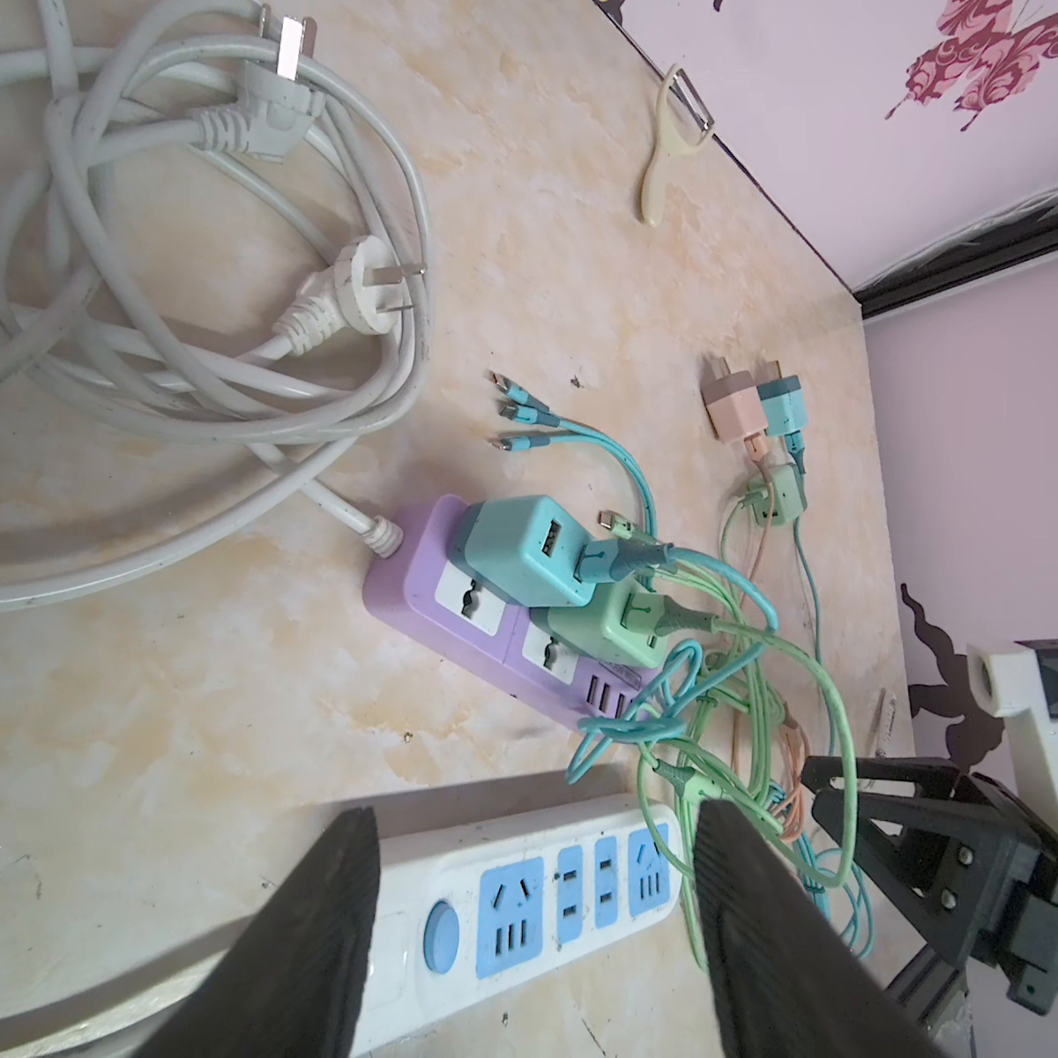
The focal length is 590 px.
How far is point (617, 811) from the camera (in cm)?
28.6
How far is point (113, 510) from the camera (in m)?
0.19
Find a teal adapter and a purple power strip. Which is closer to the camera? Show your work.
Teal adapter: at (520, 541), depth ≈ 20.3 cm
Purple power strip: at (502, 655), depth ≈ 24.6 cm
Comparison: 20.3 < 24.6
Closer: teal adapter
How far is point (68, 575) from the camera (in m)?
0.16
